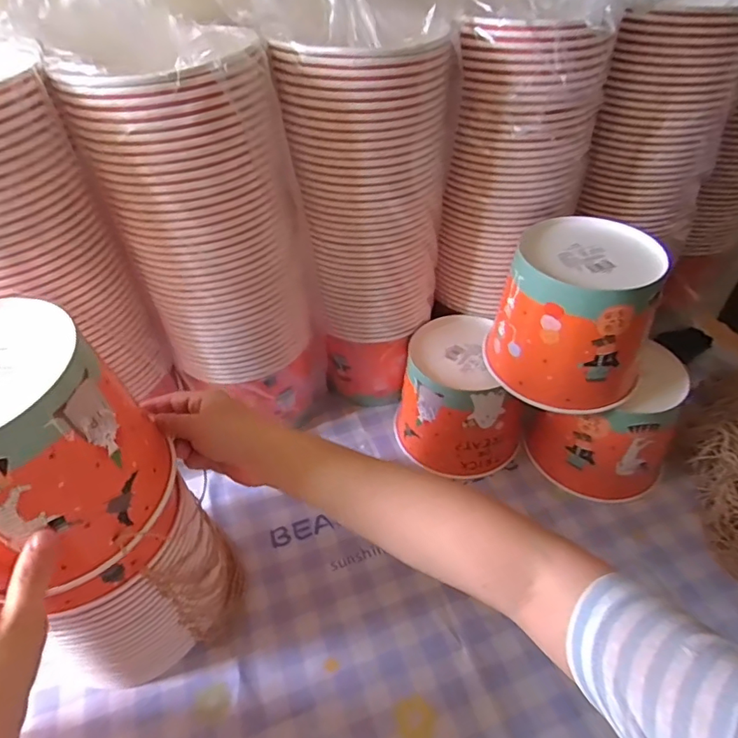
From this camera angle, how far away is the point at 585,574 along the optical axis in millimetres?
318

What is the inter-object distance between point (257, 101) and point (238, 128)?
26 mm

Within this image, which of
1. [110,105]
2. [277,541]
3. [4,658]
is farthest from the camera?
[277,541]

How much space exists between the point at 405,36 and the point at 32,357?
376mm

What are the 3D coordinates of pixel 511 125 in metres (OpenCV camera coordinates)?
(0.130, -0.223, 0.456)

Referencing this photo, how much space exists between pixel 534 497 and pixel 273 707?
0.347 meters

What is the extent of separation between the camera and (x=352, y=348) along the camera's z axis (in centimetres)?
61.4

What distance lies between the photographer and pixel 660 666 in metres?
0.258

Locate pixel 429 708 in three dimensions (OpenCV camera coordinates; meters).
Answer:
(0.052, 0.294, 0.436)

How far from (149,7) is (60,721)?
59.3cm

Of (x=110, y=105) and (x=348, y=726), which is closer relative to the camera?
(x=110, y=105)

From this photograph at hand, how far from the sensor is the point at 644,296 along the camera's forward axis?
0.424 meters

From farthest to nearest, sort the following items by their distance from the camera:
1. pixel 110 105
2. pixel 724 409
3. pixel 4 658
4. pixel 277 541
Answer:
pixel 724 409, pixel 277 541, pixel 110 105, pixel 4 658

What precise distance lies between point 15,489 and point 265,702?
0.297 meters

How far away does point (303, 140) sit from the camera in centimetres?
44.2

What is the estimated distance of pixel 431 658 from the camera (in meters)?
0.466

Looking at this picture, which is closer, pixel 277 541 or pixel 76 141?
pixel 76 141

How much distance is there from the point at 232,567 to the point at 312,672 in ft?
0.440

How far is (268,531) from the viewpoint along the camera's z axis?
0.565 meters

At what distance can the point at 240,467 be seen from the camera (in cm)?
39.2

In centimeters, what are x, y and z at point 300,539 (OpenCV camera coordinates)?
(-7.5, 18.7, 55.5)

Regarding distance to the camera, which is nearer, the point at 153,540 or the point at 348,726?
the point at 153,540

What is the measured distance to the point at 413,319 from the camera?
58.0cm
